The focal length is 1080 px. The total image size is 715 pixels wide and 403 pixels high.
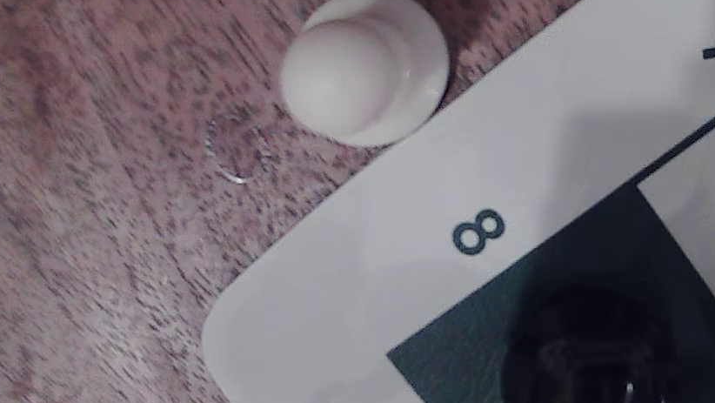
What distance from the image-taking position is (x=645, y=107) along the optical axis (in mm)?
124

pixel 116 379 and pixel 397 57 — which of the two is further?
pixel 116 379

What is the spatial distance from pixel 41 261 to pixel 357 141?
0.158 feet

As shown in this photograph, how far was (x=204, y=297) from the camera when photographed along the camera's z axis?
13.7cm

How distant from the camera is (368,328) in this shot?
133mm

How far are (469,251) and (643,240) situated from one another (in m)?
0.021

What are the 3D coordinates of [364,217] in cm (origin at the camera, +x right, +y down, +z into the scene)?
(0.1, 0.2, 13.1)

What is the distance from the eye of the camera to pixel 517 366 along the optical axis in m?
0.127

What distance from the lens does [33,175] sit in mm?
138

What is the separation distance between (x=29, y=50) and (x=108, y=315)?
0.122ft

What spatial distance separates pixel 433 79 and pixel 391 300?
0.028 m

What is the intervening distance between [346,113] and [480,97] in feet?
0.059

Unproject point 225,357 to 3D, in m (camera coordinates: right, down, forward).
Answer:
(-0.017, 0.020, 0.137)

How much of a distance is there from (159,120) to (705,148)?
0.068m

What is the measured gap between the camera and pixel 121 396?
143mm

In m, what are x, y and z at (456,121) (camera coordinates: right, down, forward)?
(0.012, -0.009, 0.127)

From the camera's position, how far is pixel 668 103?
0.123 meters

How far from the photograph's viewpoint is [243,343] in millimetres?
136

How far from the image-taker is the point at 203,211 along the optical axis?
135mm
